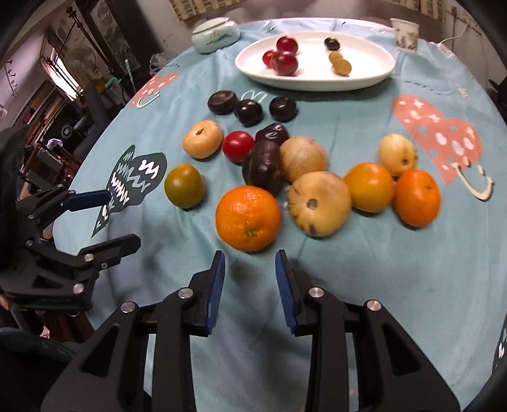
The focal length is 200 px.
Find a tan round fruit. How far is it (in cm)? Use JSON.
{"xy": [319, 202], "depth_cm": 12.1}
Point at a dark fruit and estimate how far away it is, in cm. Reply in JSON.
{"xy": [221, 102], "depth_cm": 22.5}
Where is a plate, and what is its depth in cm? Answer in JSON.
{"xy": [372, 62], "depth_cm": 20.2}
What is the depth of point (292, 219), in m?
0.138
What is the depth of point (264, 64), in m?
0.265
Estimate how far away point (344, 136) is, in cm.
16.9
